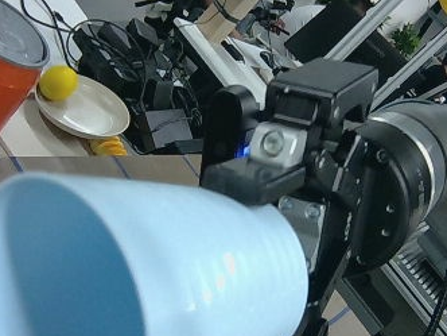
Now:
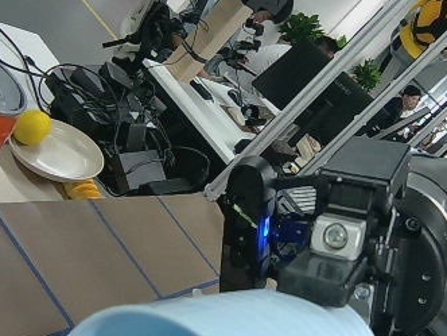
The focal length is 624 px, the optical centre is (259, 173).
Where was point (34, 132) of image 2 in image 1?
[60, 88]
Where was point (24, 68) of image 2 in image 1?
[53, 23]
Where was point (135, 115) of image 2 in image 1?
[162, 73]
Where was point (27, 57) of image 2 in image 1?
[56, 13]
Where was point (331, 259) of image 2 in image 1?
moved
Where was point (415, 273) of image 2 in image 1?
moved
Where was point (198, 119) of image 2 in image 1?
[228, 80]
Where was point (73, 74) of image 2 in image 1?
[100, 30]
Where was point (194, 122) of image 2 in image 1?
[224, 82]
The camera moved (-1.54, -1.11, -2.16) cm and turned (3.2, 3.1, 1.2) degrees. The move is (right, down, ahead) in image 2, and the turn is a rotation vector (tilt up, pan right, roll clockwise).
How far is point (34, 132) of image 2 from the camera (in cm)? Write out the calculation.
Match in image 1: (60, 88)
Lens distortion: small
Corrected for the turn = (60, 88) rotated by (-3.2, -3.1, -1.2) degrees = (22, 127)
Shift in x = 22 - 34 = -12 px
Pixels from centre = 22 - 259 = -237 px
Depth = (focal length * move right - pixels from centre * move ahead) / shift = (624 * (-1.54) - (-237) * (-2.16)) / (-12) = (-960.96 - 511.92) / (-12) = -1472.88 / (-12) = 122.7 cm
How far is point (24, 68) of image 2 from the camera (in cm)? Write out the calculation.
Match in image 1: (53, 23)
Lens distortion: small
Corrected for the turn = (53, 23) rotated by (-3.2, -3.1, -1.2) degrees = (15, 62)
Shift in x = 15 - 24 = -9 px, too small to triangulate
Estimated depth ≈ 150.8 cm
